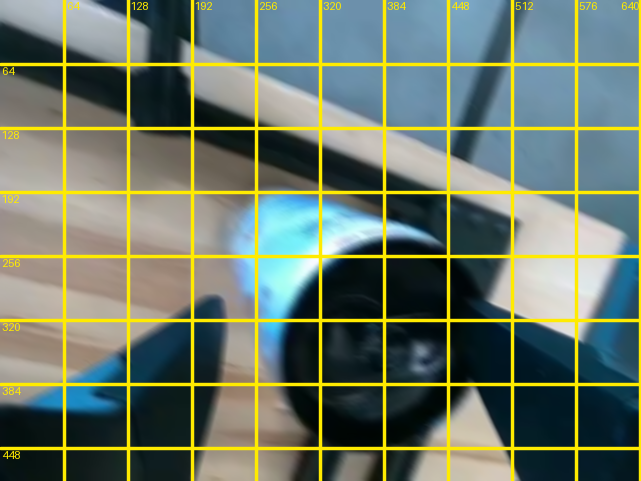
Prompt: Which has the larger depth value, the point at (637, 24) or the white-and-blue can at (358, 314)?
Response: The point at (637, 24)

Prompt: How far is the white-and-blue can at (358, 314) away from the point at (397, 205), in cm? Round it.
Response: About 15 centimeters

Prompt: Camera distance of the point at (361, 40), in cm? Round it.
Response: About 108 centimeters

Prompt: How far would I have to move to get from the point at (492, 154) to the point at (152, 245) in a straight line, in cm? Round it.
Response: About 118 centimeters

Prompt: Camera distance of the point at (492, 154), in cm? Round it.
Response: About 124 centimeters

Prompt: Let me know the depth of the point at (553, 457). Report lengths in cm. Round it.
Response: About 7 centimeters

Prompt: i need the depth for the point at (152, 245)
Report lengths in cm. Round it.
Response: About 24 centimeters

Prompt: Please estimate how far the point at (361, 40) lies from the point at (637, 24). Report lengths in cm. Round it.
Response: About 87 centimeters

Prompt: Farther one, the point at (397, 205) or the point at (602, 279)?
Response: The point at (602, 279)

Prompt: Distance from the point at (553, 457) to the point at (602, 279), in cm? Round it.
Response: About 31 centimeters

